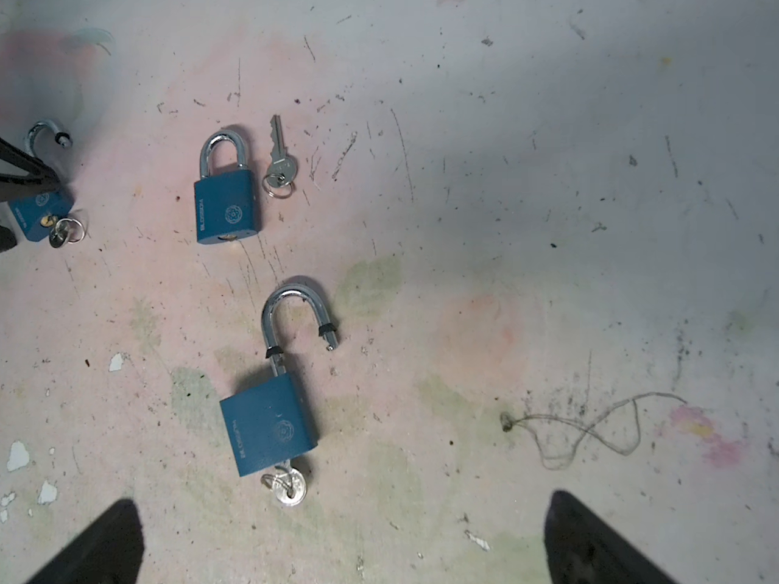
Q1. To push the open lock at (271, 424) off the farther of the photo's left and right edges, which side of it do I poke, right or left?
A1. left

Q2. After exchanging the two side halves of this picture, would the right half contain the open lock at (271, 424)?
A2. yes

